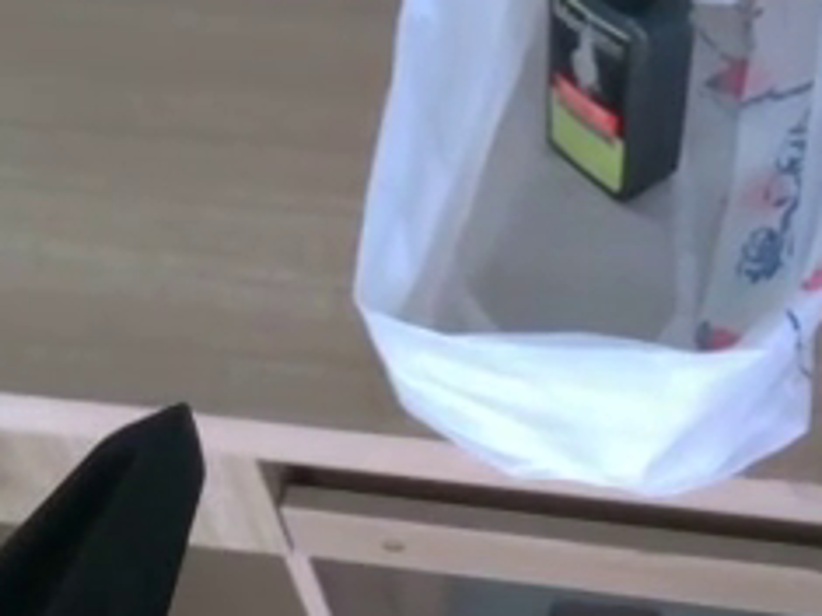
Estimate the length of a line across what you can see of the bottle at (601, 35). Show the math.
Real size ≈ 6.1 cm
Edges: (550, 35), (690, 35)
Size in the image = 690 − 550 = 140 px
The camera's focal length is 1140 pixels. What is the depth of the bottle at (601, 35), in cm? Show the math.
Depth = focal length × real size ÷ size in the image = 1140 × 6.1 ÷ 140 = 49.7 cm
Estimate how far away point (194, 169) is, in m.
0.546
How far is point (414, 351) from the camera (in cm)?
38.8
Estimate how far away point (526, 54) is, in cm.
51.9
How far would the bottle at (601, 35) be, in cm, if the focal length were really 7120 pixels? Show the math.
Depth = focal length × real size ÷ size in the image = 7120 × 6.1 ÷ 140 = 310.2 cm
